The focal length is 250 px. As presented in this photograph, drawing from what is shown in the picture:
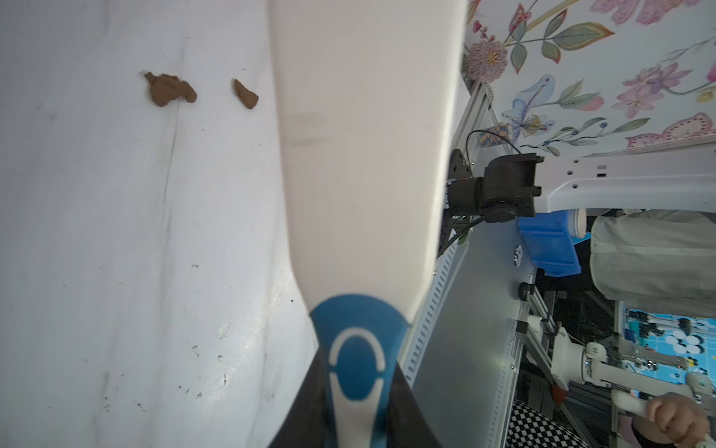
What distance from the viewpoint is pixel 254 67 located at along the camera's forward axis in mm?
257

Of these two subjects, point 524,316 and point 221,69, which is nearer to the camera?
point 221,69

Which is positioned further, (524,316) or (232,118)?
(524,316)

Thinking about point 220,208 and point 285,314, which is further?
point 285,314

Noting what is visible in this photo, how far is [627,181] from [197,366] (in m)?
0.481

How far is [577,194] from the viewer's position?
31.7 cm

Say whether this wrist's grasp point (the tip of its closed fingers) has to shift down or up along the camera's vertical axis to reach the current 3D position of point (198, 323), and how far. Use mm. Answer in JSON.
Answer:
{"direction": "down", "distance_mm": 35}

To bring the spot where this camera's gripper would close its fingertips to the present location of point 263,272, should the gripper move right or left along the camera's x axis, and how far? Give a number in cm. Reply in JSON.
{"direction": "left", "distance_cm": 9.3}

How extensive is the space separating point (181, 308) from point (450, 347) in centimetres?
44.8

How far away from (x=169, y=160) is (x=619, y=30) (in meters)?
0.696

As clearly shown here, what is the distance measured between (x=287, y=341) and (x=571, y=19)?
67.1 centimetres

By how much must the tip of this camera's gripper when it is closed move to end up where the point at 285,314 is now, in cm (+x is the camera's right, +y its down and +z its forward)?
(-7.4, 4.6, 17.5)

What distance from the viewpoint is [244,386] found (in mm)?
241

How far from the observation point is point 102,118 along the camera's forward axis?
0.185 metres

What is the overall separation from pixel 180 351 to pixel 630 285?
164.2 centimetres

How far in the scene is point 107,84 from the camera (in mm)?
187

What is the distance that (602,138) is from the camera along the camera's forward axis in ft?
1.847

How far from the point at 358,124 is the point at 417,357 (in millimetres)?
441

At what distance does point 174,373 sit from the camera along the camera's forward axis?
0.207 meters

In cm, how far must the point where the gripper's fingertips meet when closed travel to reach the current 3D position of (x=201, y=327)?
18.7

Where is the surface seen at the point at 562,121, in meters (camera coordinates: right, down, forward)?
(0.479, -0.208, 0.577)

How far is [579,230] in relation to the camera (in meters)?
0.668

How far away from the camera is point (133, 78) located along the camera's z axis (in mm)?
197

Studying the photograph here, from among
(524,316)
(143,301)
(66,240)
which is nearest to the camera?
(66,240)

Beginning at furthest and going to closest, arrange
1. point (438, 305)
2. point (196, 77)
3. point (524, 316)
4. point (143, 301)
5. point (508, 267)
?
point (524, 316), point (508, 267), point (438, 305), point (196, 77), point (143, 301)

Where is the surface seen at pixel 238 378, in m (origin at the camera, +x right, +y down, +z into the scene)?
(-0.110, 0.142, 0.238)

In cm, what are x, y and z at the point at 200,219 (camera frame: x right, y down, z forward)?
(-13.6, 0.1, 22.3)
